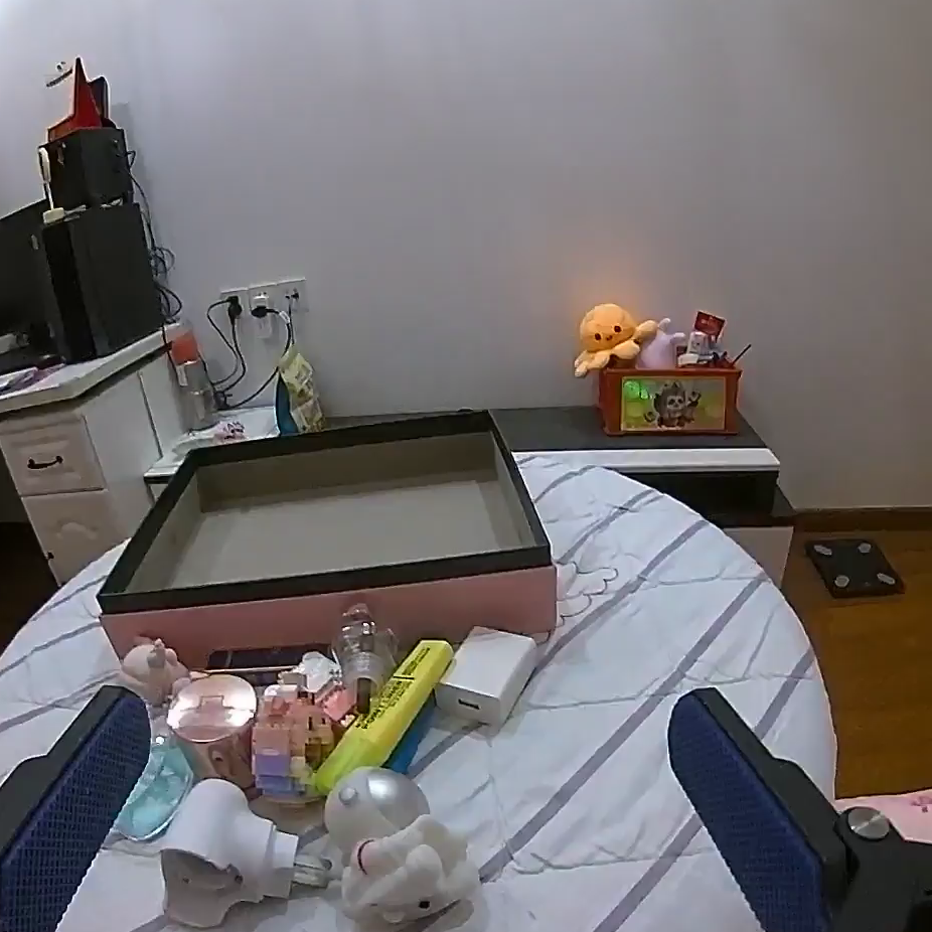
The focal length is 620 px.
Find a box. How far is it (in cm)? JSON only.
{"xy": [660, 403], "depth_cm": 131.3}
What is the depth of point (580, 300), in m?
1.437
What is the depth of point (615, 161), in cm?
125.1
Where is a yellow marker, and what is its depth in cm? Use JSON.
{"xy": [375, 734], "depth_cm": 28.0}
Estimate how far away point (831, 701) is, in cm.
105.0
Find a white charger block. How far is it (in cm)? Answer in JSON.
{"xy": [487, 674], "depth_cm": 31.6}
